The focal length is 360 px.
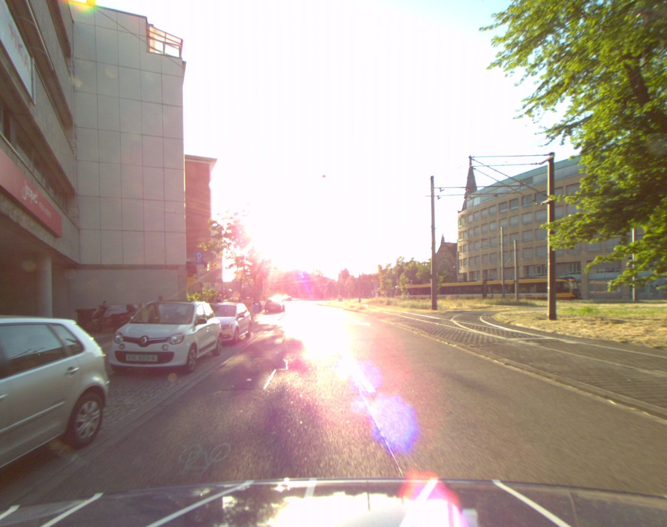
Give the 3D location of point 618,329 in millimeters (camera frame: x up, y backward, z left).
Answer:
(-2213, -12079, -9226)

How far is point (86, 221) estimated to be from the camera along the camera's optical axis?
19.9 metres

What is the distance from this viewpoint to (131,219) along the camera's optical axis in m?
20.8

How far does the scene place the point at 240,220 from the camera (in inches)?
1801

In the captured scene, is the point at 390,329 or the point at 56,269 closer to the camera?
the point at 390,329

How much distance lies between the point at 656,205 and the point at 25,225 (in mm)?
18656

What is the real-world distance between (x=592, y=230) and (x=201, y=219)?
1963 inches

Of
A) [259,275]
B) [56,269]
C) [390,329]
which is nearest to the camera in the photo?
[390,329]

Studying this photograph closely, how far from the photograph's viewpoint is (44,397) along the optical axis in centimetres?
304

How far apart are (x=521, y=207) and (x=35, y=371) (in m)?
85.0

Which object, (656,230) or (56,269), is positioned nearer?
(656,230)

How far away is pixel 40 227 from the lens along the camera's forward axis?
11.8 m

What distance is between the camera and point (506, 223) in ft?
262

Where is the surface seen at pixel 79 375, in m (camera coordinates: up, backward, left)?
(-1.21, -3.60, 2.76)

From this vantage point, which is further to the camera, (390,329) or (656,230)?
(390,329)

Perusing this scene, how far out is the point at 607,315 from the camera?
56.4ft

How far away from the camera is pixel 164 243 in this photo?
21325mm

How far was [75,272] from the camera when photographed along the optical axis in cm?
1917

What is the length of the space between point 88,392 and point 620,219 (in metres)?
14.4

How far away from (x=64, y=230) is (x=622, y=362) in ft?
67.8

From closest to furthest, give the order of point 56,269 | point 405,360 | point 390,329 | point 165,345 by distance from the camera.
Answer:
point 165,345
point 405,360
point 390,329
point 56,269

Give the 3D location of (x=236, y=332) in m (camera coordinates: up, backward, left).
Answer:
(-2.42, -12.06, 3.42)

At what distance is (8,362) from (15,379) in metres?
0.28
